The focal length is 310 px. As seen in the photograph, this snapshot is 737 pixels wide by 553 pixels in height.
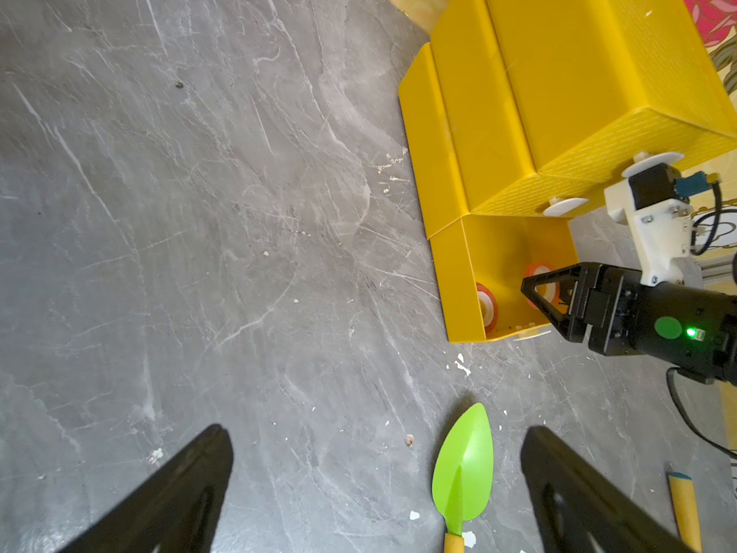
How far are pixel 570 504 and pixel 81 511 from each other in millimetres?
280

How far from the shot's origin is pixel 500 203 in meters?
0.293

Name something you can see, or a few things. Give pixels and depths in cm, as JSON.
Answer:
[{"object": "grey marble-patterned tabletop", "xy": [167, 240], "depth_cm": 26.0}]

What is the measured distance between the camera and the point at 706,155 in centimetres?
26.1

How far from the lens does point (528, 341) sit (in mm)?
410

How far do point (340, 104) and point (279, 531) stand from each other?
401mm

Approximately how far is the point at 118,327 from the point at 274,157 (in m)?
0.196

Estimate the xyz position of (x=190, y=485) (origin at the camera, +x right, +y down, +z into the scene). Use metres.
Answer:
(-0.046, 0.051, 0.082)

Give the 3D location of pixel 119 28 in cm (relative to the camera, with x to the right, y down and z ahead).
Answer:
(-23.1, -21.5, 28.2)

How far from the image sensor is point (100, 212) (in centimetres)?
24.5

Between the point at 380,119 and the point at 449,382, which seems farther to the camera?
the point at 380,119

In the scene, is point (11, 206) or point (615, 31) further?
point (11, 206)

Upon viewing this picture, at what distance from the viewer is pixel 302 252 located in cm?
30.7

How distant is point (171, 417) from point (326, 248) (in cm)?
18.3

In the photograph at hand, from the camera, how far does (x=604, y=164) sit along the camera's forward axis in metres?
0.246

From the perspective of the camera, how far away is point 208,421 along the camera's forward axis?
24.2cm

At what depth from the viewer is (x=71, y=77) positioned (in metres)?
0.257

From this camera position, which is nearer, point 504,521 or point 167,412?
point 167,412
